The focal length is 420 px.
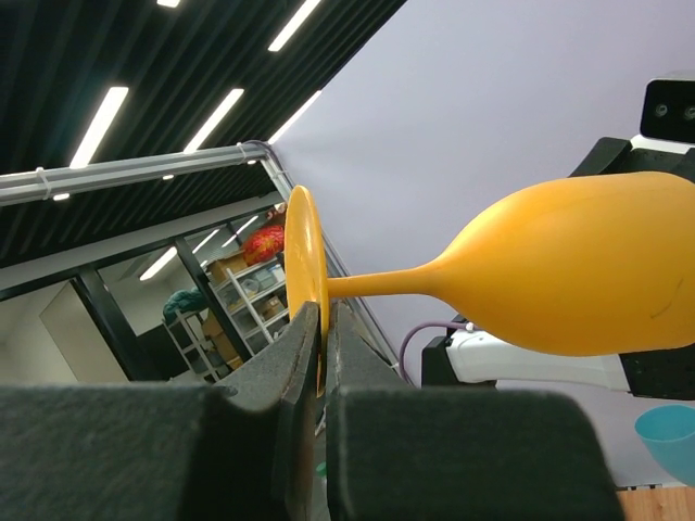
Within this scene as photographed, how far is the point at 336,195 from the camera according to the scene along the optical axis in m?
0.953

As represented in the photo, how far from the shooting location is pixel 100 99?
2.307m

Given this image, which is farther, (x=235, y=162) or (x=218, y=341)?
(x=218, y=341)

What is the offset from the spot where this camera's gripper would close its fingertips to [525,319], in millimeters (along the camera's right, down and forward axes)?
(73, 3, 5)

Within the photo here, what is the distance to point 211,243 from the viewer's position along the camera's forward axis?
4.508 metres

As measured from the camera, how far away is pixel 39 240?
3.494 meters

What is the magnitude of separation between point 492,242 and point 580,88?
2.095ft

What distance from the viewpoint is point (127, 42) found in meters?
2.119

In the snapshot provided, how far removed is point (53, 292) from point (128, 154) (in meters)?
1.856

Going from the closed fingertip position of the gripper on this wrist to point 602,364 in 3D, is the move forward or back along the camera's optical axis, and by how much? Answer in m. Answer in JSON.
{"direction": "forward", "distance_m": 0.226}

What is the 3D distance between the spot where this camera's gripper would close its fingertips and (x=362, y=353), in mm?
54

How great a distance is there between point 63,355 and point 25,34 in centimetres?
299.6

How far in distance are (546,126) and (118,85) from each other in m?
2.306

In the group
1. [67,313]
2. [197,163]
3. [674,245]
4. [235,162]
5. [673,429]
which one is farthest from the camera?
[67,313]

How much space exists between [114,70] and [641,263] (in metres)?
2.676

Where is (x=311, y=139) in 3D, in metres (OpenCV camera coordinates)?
(-0.074, -0.264, 0.941)

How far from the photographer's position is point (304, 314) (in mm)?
128

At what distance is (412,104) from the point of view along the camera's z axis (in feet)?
2.615

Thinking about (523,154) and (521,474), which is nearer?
(521,474)

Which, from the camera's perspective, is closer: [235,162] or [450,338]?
[450,338]

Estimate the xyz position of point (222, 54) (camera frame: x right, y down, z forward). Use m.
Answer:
(-0.757, -1.256, 2.595)

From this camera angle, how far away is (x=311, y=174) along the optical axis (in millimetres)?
971

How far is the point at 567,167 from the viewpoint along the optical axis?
69.3 cm

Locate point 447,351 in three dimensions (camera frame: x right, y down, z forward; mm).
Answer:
(120, 108, 490)

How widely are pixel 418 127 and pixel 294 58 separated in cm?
260.8

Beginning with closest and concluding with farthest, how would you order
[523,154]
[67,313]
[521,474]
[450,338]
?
[521,474] < [450,338] < [523,154] < [67,313]

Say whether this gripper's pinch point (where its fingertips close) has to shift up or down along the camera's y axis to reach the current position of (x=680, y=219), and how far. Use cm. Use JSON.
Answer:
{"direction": "up", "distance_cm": 3.3}
